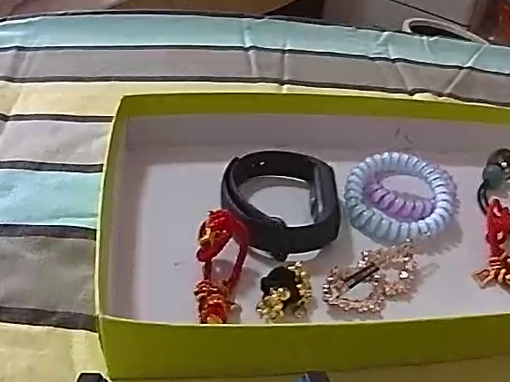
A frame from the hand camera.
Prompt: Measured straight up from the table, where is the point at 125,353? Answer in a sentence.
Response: The point at 125,353 is 1.6 cm above the table.

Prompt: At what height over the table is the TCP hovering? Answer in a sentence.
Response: The fingertips are 5.7 cm off the table.

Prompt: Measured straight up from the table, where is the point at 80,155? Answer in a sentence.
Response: The point at 80,155 is 0.0 cm above the table.

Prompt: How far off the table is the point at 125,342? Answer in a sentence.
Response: Measured up from the table, the point at 125,342 is at 2.2 cm.

